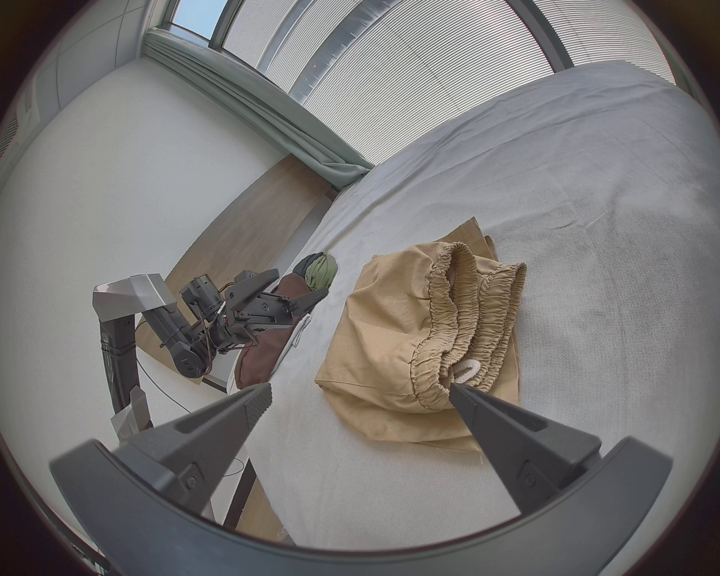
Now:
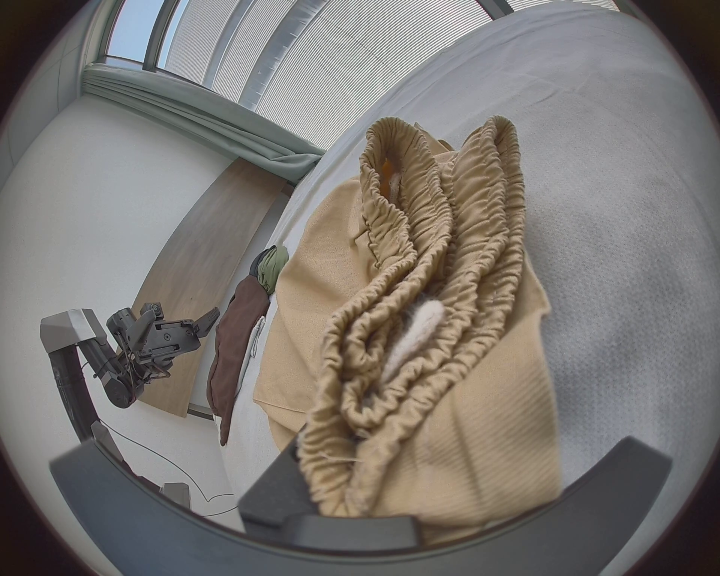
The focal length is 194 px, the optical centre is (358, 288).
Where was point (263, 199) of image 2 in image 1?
[307, 198]
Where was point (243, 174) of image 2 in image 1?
[292, 170]
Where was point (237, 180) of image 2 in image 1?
[287, 176]
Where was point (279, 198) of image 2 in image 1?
[322, 200]
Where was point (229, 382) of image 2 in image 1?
[267, 363]
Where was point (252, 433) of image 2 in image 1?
[294, 407]
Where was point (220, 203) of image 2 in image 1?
[268, 195]
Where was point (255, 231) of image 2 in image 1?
[296, 228]
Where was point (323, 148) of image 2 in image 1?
[371, 162]
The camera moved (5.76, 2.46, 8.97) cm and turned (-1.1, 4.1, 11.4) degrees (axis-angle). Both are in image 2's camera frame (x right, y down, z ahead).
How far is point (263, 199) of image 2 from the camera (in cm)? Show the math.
Match in image 1: (307, 198)
Lens distortion: too large to triangulate
Depth: about 108.2 cm
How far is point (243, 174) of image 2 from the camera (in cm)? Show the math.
Match in image 1: (292, 170)
Lens distortion: too large to triangulate
Depth: about 102.3 cm
